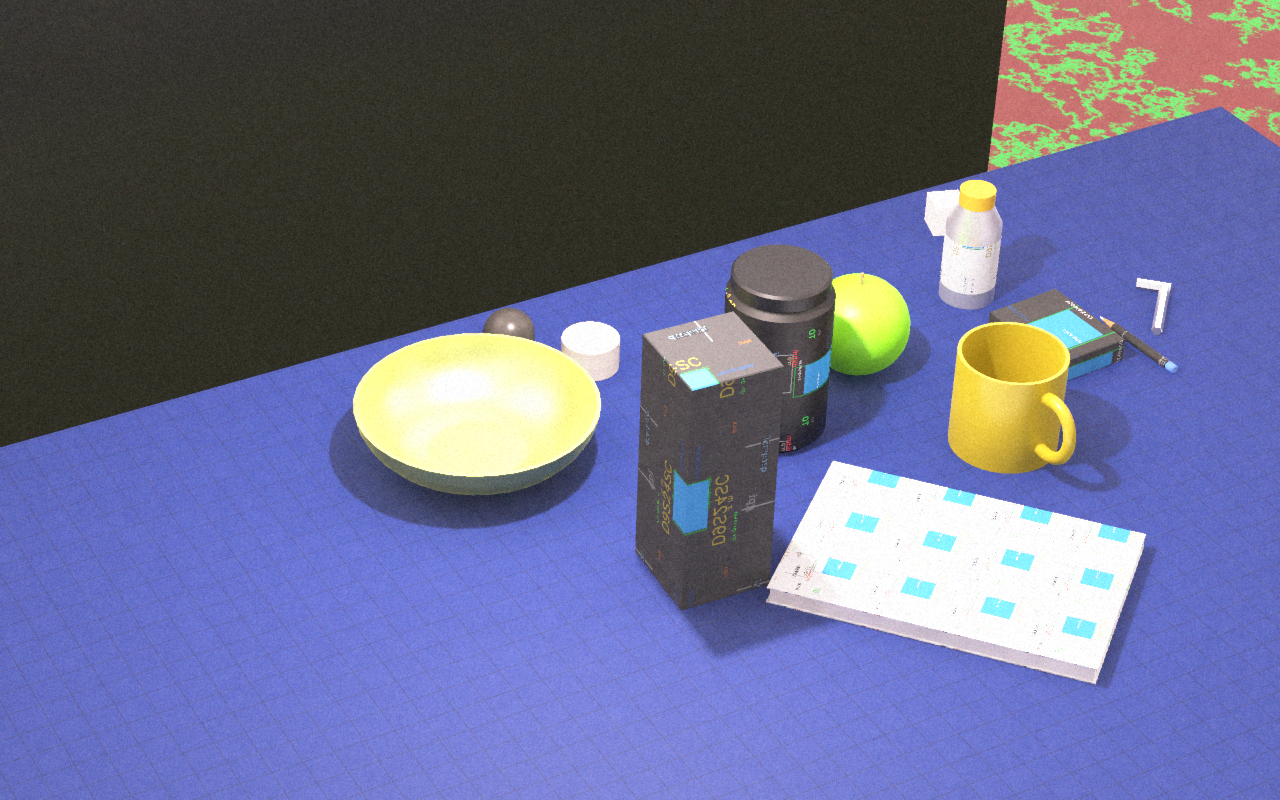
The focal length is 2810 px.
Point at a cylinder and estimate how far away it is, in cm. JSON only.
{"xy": [593, 348], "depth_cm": 225.4}
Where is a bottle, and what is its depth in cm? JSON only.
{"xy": [971, 248], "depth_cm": 233.2}
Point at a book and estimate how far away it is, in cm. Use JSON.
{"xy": [959, 571], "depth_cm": 205.5}
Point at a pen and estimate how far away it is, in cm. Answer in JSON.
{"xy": [1142, 346], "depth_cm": 231.6}
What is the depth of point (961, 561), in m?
2.065
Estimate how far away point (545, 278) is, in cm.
283.5
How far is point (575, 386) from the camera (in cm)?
219.8
